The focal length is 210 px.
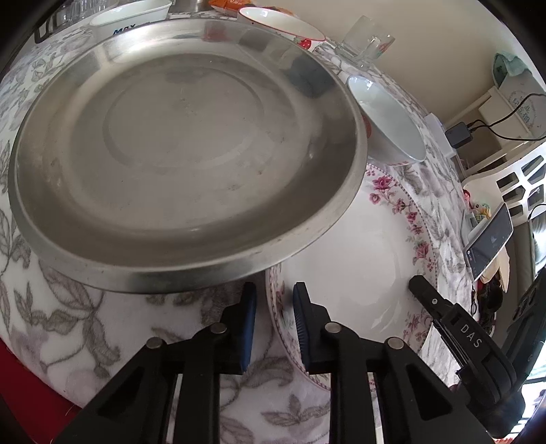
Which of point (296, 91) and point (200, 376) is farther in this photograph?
point (296, 91)

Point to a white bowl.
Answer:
(131, 15)

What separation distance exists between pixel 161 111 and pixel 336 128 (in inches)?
4.70

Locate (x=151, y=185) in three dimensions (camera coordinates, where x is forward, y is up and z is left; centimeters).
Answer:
(9.5, 2.6, 6.4)

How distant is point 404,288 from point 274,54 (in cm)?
25.1

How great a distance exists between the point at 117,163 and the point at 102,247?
0.057 metres

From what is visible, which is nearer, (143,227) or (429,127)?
(143,227)

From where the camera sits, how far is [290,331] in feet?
0.376

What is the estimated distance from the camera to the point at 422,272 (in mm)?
171

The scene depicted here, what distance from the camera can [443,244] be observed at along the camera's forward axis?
227 mm

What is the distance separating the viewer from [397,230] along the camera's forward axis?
0.181 meters

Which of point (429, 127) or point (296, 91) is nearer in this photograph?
point (296, 91)

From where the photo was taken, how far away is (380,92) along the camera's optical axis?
0.184 m

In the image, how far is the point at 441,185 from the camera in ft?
0.912

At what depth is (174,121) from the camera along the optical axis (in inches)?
4.30

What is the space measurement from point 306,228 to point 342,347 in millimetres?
46

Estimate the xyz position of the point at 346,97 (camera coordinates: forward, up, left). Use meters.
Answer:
(0.123, 0.101, -0.054)

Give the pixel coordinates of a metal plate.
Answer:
[180,143]

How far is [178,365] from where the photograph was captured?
0.062 meters
